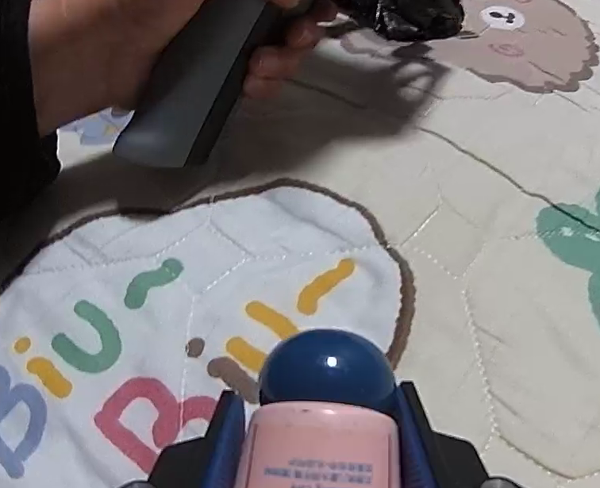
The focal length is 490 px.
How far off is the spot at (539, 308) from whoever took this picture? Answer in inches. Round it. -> 6 inches from the camera.
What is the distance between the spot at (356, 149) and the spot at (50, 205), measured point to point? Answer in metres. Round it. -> Somewhere around 0.14 metres.
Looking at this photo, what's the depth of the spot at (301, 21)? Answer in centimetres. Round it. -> Its depth is about 20 centimetres.
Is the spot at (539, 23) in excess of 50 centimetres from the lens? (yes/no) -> No.
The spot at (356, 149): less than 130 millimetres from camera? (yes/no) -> No.
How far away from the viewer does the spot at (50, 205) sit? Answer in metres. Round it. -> Maybe 0.20 metres.
